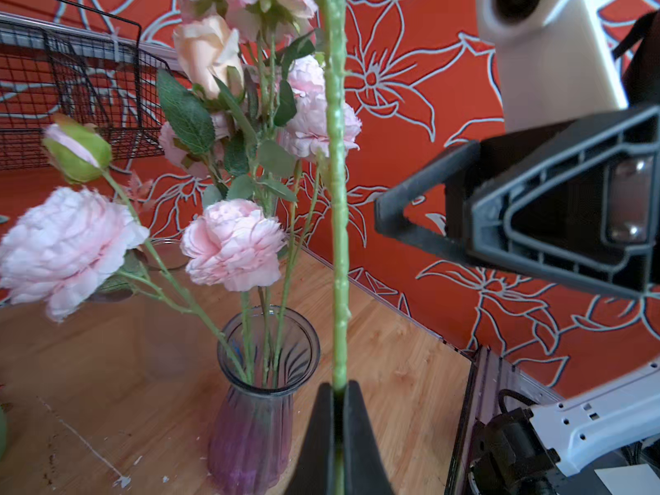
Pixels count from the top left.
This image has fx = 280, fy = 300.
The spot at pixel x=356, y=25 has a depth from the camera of 62.2cm.
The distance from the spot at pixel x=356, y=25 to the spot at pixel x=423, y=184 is 66.6cm.
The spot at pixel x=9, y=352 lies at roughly 42.5cm from the camera.
